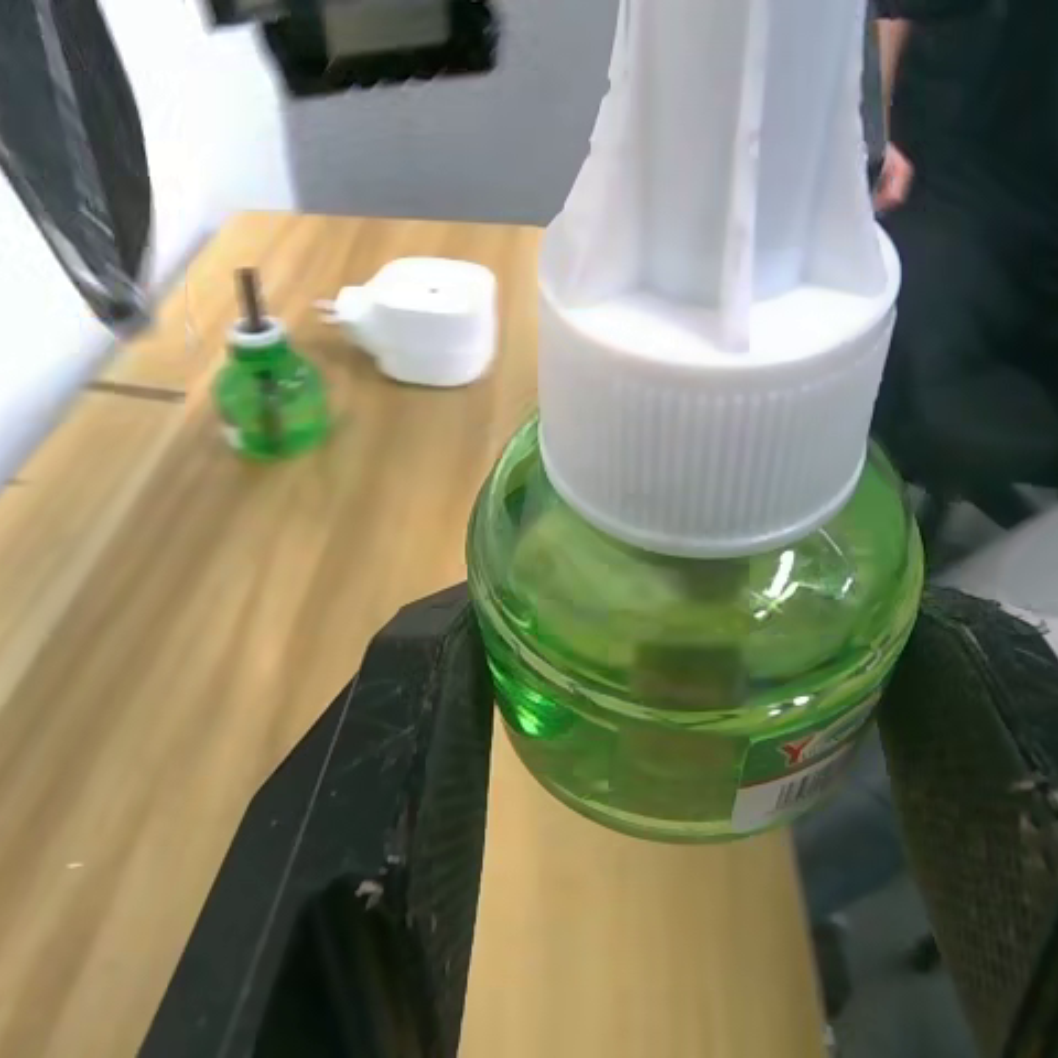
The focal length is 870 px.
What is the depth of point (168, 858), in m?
0.226
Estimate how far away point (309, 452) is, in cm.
37.4
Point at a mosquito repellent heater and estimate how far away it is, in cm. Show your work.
Pixel: (417, 316)
Edges: (333, 321), (497, 321)
Apparent span = 497 - 333 = 164 px
Actual span: about 8.1 cm
Depth = focal length * actual span / apparent span = 870 * 8.1 / 164 = 43.0 cm
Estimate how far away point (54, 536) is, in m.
0.326
